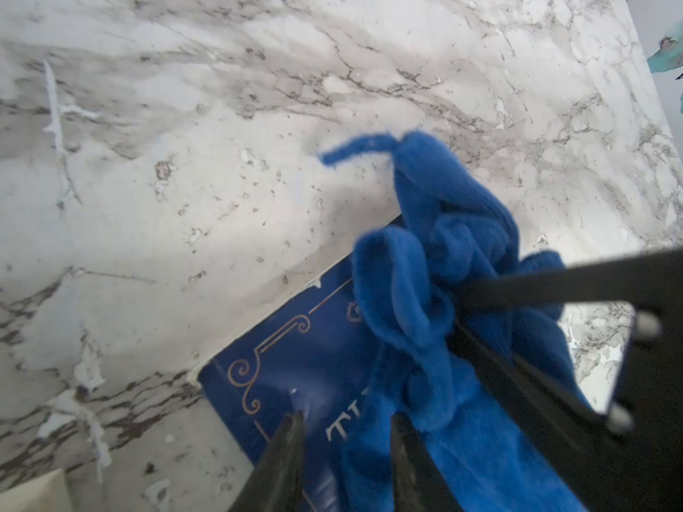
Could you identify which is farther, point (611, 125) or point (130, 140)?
point (611, 125)

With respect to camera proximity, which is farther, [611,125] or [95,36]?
[611,125]

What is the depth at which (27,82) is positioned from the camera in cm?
9.3

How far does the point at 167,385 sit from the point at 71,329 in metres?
0.032

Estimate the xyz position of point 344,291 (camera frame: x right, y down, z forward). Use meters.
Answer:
(0.001, 0.014, 0.122)

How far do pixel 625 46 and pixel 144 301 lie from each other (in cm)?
58.8

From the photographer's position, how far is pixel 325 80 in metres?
0.148

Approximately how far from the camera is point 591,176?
0.876 feet

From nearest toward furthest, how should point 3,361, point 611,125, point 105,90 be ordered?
point 3,361
point 105,90
point 611,125

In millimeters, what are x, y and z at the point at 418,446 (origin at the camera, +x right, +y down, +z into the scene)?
(21, 48, 77)

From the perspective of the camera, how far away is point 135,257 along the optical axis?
0.097 meters

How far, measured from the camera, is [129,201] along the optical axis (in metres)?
0.099

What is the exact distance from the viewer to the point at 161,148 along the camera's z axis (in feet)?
0.352

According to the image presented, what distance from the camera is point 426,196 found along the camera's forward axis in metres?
0.115

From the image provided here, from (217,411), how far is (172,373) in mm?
19

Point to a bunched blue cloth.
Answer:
(427, 266)

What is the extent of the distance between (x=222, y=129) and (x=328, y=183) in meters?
0.050

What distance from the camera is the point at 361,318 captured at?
118 mm
